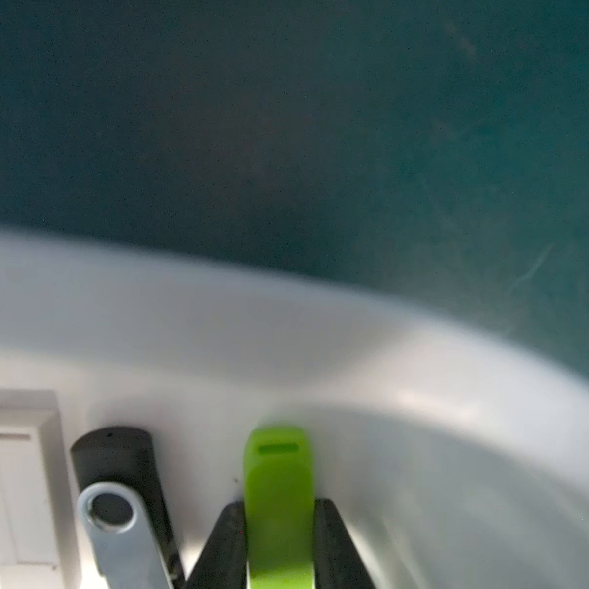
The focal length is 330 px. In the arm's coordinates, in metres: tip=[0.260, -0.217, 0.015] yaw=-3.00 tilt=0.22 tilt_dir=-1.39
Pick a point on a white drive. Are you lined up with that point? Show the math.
White drive: at (21, 479)
Going straight down, the gripper lands at: (284, 495)
Error right in the image ≈ -0.073 m
Error up in the image ≈ 0.008 m
Image right, in the arm's axes = (cos(yaw), sin(yaw)) = (cos(-3.00), sin(-3.00)) = (-0.990, -0.141)
Image up, in the arm's axes = (-sin(yaw), cos(yaw)) = (0.141, -0.990)
Move = error right · image right + error up · image up = -0.073 · (-0.990, -0.141) + 0.008 · (0.141, -0.990) = (0.073, 0.002) m
New position = tip + move = (0.260, -0.217) + (0.073, 0.002) = (0.333, -0.215) m
Distance to move = √(0.073² + 0.002²) = 0.073 m
Lined up (within 0.02 m)? 0.073 ≥ 0.02, so no
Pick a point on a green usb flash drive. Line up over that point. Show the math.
Green usb flash drive: at (278, 484)
Going straight down, the gripper lands at: (284, 495)
Error right in the image ≈ -0.001 m
Error up in the image ≈ 0.013 m
Image right, in the arm's axes = (cos(yaw), sin(yaw)) = (cos(-3.00), sin(-3.00)) = (-0.990, -0.141)
Image up, in the arm's axes = (-sin(yaw), cos(yaw)) = (0.141, -0.990)
Move = error right · image right + error up · image up = -0.001 · (-0.990, -0.141) + 0.013 · (0.141, -0.990) = (0.003, -0.013) m
New position = tip + move = (0.260, -0.217) + (0.003, -0.013) = (0.263, -0.230) m
Distance to move = √(0.003² + (-0.013)²) = 0.013 m
Lined up before the move (within 0.02 m)? 0.013 < 0.02, so yes
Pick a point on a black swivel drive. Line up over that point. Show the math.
Black swivel drive: at (119, 490)
Going straight down, the gripper lands at: (284, 495)
Error right in the image ≈ -0.044 m
Error up in the image ≈ 0.007 m
Image right, in the arm's axes = (cos(yaw), sin(yaw)) = (cos(-3.00), sin(-3.00)) = (-0.990, -0.141)
Image up, in the arm's axes = (-sin(yaw), cos(yaw)) = (0.141, -0.990)
Move = error right · image right + error up · image up = -0.044 · (-0.990, -0.141) + 0.007 · (0.141, -0.990) = (0.045, -0.001) m
New position = tip + move = (0.260, -0.217) + (0.045, -0.001) = (0.305, -0.218) m
Distance to move = √(0.045² + (-0.001)²) = 0.045 m
Lined up before the move (within 0.02 m)? 0.045 ≥ 0.02, so no
